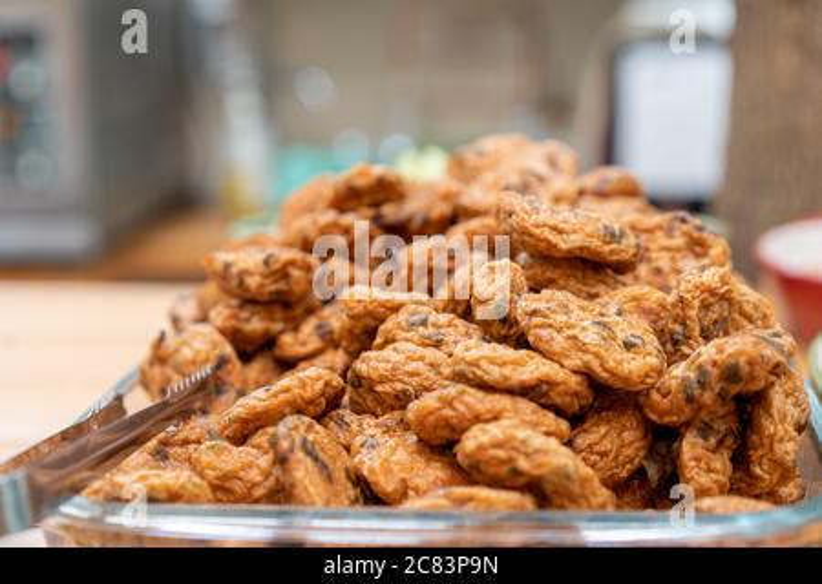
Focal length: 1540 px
1. How big is the fried fish cake at (x=472, y=411) along its longest side? Report lengths in meters. Digits only.
0.057
2. How far off is the fried fish cake at (x=472, y=411) from whoever took this picture? Report lengths in meters. Digits only.
0.533
